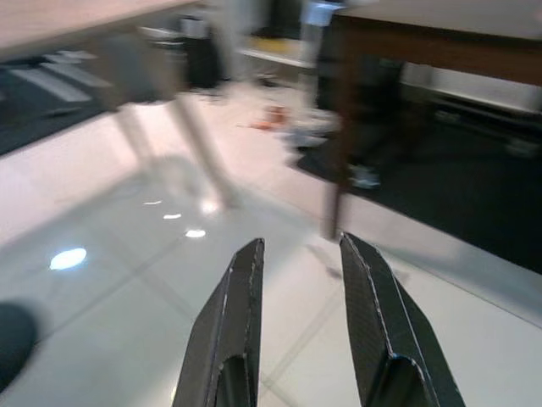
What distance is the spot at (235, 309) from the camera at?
0.076 meters.
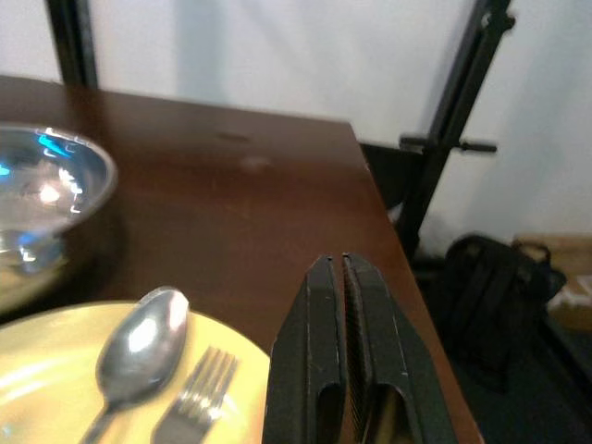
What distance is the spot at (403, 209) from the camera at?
1.046 meters.
